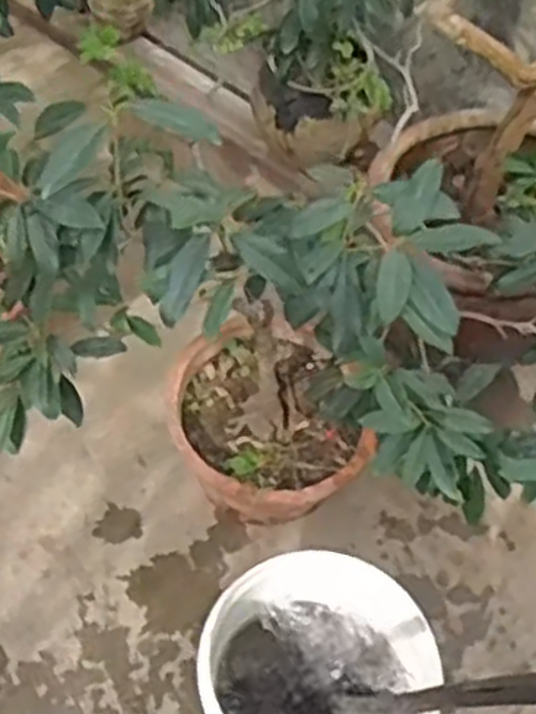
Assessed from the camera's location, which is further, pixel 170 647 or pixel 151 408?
pixel 151 408

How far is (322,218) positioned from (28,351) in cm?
33.5

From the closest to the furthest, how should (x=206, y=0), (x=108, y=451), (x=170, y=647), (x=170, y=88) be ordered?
1. (x=206, y=0)
2. (x=170, y=647)
3. (x=108, y=451)
4. (x=170, y=88)

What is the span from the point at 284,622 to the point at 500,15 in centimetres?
123.1

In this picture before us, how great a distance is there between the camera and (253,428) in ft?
5.009

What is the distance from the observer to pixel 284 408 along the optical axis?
1.544 meters

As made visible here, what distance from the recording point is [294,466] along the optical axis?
1.494 metres

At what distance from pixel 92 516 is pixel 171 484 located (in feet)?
0.488

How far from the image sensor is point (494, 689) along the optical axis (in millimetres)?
728

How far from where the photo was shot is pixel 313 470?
1.487 meters

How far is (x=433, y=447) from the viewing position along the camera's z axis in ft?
3.491

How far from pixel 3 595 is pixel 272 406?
549mm

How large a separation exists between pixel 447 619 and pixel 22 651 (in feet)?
2.264

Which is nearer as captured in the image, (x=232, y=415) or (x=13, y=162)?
(x=13, y=162)

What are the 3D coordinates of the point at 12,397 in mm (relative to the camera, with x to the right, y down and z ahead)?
(-276, 44, 999)

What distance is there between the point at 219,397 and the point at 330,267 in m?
0.640

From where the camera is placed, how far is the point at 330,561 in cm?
133.1

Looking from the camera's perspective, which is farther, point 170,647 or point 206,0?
point 170,647

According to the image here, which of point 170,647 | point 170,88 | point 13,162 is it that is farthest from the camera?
point 170,88

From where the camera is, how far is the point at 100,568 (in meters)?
1.581

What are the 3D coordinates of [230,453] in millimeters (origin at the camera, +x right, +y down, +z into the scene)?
(-62, 154, 1509)

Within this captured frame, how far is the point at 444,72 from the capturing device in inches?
78.87

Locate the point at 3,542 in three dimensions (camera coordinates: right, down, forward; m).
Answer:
(-0.456, 0.320, 1.595)
